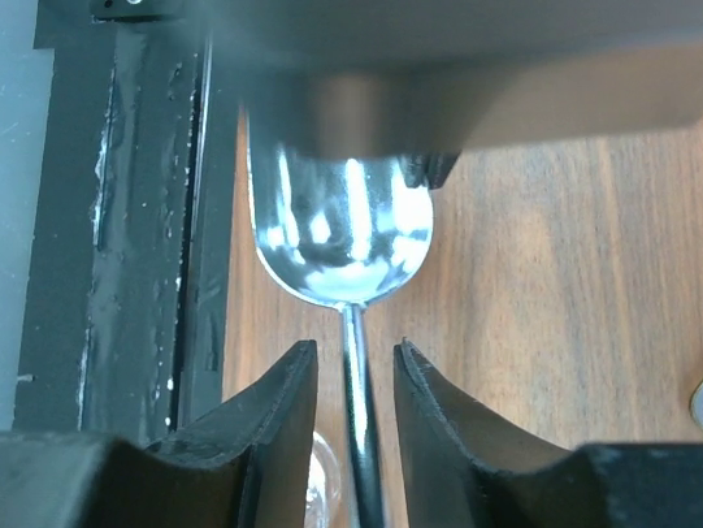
Work out how far the point at (460, 226) is from the camera's viewpoint. In mm, please.
Answer: 311
Need the farther of the point at (416, 302) and the point at (116, 73) from the camera.
Answer: point at (116, 73)
Which one's further back, the point at (181, 126) or the point at (211, 425)?
Answer: point at (181, 126)
distance from the point at (181, 126) to the point at (558, 294) (mm)?
Answer: 269
What distance separates the point at (211, 425) from the point at (116, 73) (mm)?
Answer: 355
Estimate the real-world distance between the point at (416, 302) and the point at (125, 304). In mm, please.
Answer: 192
